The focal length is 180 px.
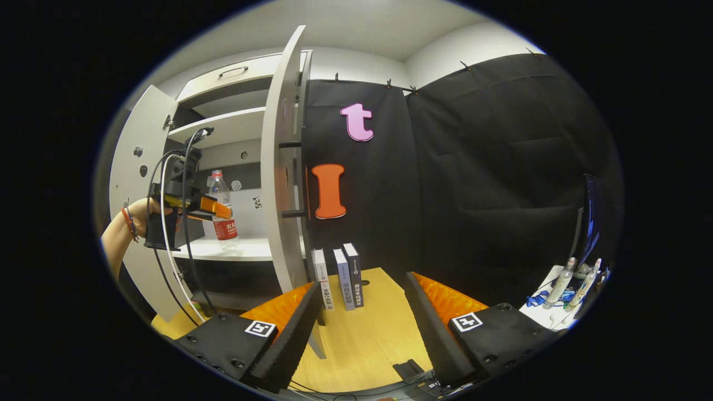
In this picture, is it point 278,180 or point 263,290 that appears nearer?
point 278,180

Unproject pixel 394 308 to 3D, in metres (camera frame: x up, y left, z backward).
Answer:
(-0.468, -0.146, -0.583)

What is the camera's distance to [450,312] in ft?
0.244

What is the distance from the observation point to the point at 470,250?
77.2 centimetres

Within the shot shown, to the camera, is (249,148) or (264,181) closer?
(264,181)

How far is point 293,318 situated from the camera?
8.1 cm

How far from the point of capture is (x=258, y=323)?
0.208 ft

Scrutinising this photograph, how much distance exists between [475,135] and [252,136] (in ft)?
3.181

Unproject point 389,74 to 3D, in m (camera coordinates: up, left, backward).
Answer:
(1.041, -0.220, -0.913)

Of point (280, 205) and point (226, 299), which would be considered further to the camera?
point (226, 299)

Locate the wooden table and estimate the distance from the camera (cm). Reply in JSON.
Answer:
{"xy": [367, 334], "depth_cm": 44.3}

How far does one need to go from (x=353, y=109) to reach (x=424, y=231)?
89.7 cm

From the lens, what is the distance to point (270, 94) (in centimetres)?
15.4

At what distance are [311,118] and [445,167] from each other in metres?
0.755

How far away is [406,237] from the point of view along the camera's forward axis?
96.7cm

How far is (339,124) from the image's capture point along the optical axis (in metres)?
0.823

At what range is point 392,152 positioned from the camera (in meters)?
0.908

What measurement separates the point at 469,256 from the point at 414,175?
59.6 centimetres
